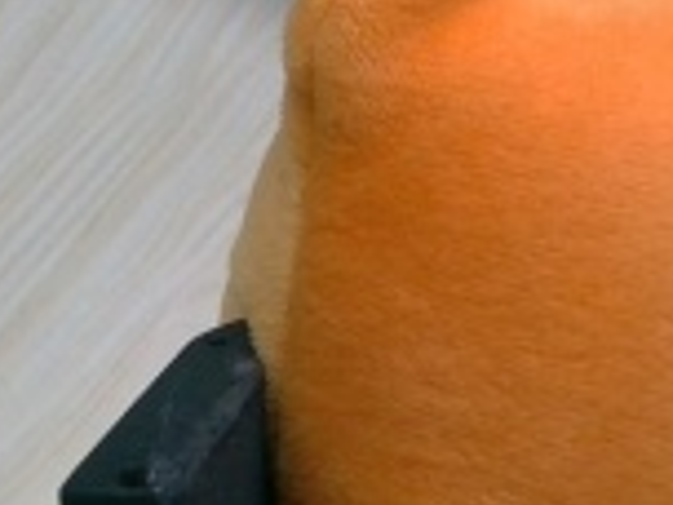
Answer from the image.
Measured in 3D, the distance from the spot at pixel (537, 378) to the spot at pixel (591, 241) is 1 centimetre.
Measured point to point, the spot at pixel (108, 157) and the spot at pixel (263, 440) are 21 centimetres apart.
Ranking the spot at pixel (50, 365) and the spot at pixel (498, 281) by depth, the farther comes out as the spot at pixel (50, 365).
